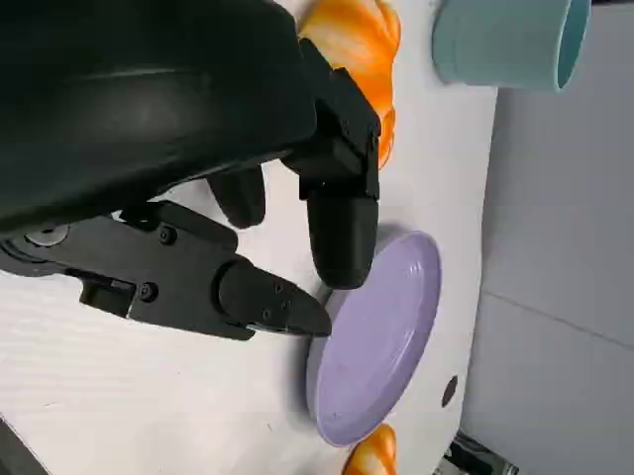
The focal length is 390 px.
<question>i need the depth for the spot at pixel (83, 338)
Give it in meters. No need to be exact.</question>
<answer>0.17</answer>
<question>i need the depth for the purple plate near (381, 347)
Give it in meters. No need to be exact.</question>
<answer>0.39</answer>
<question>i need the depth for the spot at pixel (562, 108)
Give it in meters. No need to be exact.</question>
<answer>0.42</answer>
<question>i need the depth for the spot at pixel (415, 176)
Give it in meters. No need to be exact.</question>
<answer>0.35</answer>
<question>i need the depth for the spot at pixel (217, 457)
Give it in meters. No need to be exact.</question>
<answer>0.25</answer>
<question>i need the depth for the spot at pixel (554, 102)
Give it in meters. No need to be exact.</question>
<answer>0.43</answer>
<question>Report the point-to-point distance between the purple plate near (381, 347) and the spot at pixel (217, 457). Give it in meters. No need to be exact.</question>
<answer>0.19</answer>
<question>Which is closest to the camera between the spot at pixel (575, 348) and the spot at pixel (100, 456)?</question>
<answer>spot at pixel (100, 456)</answer>
